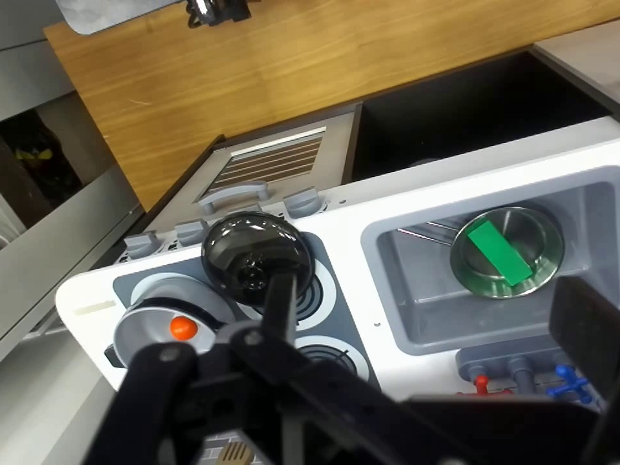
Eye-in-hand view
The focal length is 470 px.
Give me the range from the camera to the silver pan at (544, 227). Use a full sentence.

Seen from the camera, the silver pan at (544, 227) lies at a depth of 50.9 cm.

I'd like to know the distance between the sink at (474, 312) and the green block at (500, 254). Reply in plain English.

Straight-line distance, the sink at (474, 312) to the green block at (500, 254): 7.7 cm.

What distance separates the green block at (500, 254) from the camera? Use a full sentence.

The estimated depth of the green block at (500, 254) from the camera is 52.6 cm.

